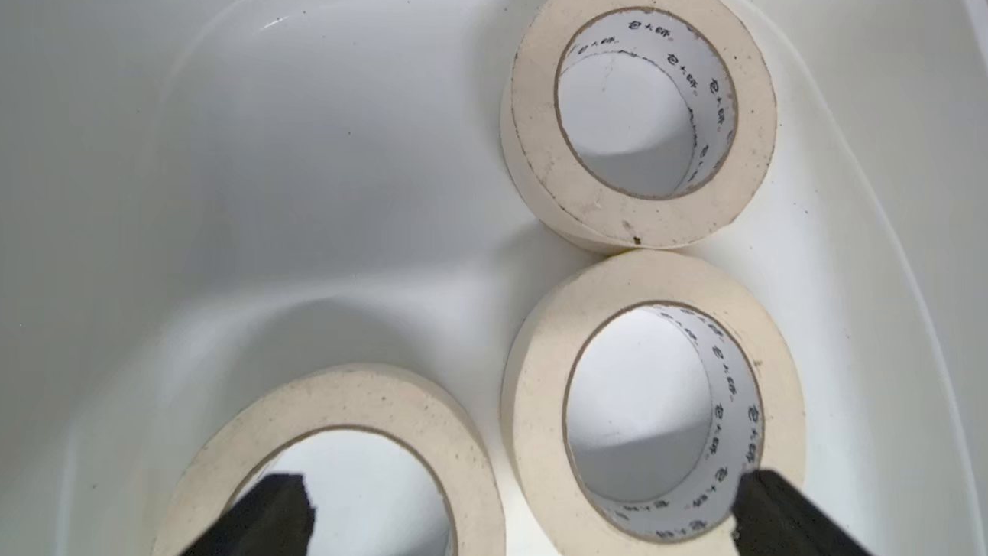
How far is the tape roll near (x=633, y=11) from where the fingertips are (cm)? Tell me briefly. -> The fingertips are 19.3 cm from the tape roll near (x=633, y=11).
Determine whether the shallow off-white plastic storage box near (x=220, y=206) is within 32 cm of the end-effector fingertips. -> Yes.
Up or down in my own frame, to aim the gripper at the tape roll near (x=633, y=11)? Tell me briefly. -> Shift up.
